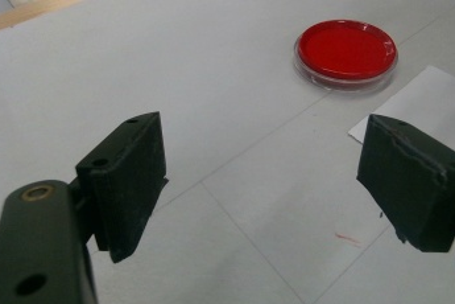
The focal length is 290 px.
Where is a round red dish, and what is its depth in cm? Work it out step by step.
Pixel: (346, 49)
Opposite edges: (297, 50), (396, 50)
Span in the image = 396 - 297 = 99 px
True span ~ 7.6 cm
Distance from the camera = focal length * true span / span in the image = 290 * 7.6 / 99 = 22.3 cm
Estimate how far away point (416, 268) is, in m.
0.140
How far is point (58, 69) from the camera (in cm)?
25.2
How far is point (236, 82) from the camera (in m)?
0.229
